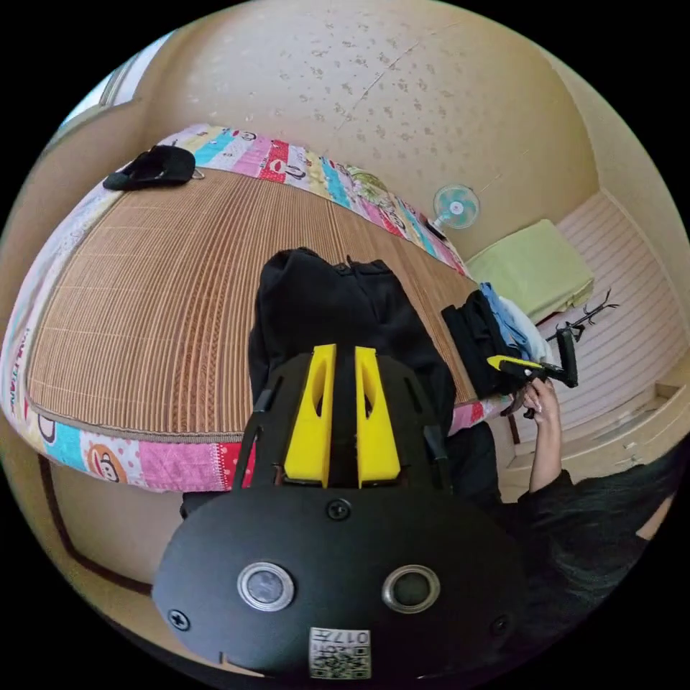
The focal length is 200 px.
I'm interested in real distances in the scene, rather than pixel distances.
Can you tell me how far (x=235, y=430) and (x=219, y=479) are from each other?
0.076 m

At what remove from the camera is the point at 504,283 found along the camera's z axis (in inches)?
66.48

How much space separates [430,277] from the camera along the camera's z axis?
853mm

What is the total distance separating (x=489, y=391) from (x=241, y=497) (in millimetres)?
786

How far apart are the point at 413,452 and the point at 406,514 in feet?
0.082

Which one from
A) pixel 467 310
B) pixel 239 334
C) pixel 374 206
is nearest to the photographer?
pixel 239 334

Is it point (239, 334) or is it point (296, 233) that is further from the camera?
point (296, 233)

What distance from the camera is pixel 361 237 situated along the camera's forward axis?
680 mm

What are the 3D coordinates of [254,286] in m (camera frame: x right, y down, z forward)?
(-0.179, -0.124, 0.355)

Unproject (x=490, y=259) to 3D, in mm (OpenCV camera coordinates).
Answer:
(1595, -1024, 1792)

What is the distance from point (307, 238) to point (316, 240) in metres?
0.027

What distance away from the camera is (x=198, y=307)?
0.920 feet

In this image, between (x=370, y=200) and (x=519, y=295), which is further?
(x=519, y=295)

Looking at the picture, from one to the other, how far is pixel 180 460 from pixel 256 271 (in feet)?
1.174

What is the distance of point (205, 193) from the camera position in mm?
380

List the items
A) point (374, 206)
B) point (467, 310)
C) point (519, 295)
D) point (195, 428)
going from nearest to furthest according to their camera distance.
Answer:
point (195, 428) < point (467, 310) < point (374, 206) < point (519, 295)

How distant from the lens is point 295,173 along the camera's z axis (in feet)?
2.198

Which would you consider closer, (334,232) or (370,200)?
(334,232)

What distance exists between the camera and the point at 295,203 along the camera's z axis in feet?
1.829

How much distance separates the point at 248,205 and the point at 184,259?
277mm

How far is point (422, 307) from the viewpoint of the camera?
0.686 meters

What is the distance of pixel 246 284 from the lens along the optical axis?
0.348 metres

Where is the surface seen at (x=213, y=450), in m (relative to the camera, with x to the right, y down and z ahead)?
(-0.178, 0.131, 0.215)
